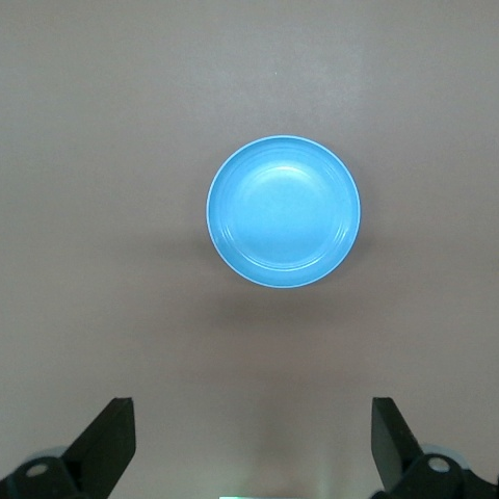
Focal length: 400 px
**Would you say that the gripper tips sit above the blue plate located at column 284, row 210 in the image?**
No.

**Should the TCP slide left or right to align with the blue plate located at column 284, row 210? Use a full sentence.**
Horizontally, the blue plate located at column 284, row 210 is offset from the gripper to the right.

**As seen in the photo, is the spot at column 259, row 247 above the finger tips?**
Yes.

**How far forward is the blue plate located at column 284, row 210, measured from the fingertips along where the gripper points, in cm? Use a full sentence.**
Counting only the direction the gripper points, the blue plate located at column 284, row 210 is ahead of the jaw tips by 37.8 cm.

